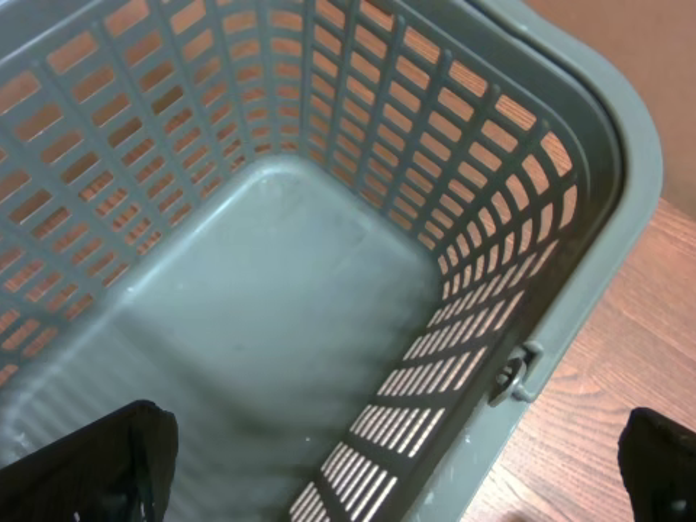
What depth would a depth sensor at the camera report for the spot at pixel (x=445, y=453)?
about 16.9cm

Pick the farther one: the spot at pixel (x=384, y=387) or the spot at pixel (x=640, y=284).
the spot at pixel (x=640, y=284)

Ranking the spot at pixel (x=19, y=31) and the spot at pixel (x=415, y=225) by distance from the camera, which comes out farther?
the spot at pixel (x=415, y=225)

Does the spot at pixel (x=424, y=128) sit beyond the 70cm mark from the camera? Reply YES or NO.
NO

